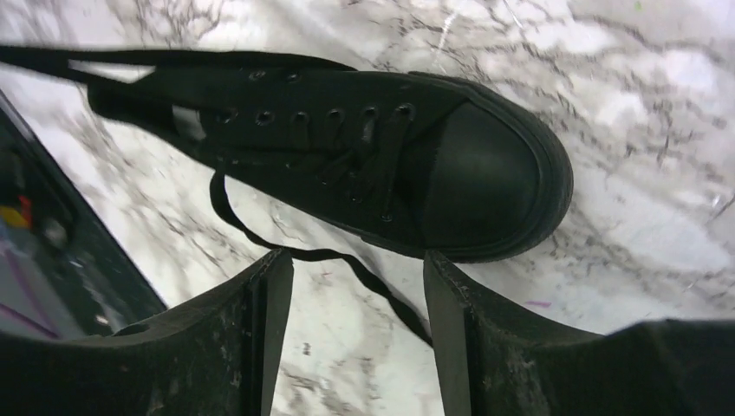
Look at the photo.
pixel (x=304, y=388) depth value:
26.8cm.
direct distance pixel (x=423, y=127)–pixel (x=606, y=140):
8.4cm.
depth reading for pixel (x=186, y=297):
31.2cm.
farther object (pixel (x=287, y=337) | pixel (x=606, y=140)):
Pixel (x=287, y=337).
range to pixel (x=581, y=324):
18.1cm.
distance from camera to pixel (x=443, y=128):
15.1cm.
pixel (x=423, y=127) camera depth:
15.3cm.
